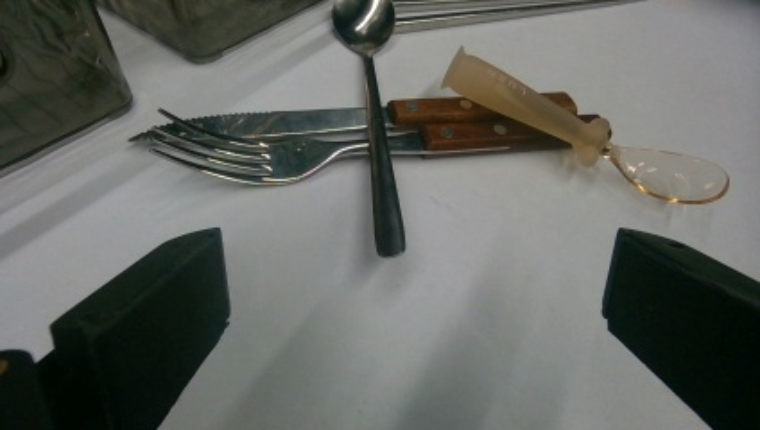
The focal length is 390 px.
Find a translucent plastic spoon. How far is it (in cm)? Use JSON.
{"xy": [674, 176], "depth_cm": 17.0}
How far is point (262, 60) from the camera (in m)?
0.20
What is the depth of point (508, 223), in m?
0.16
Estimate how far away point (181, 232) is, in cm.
13.8
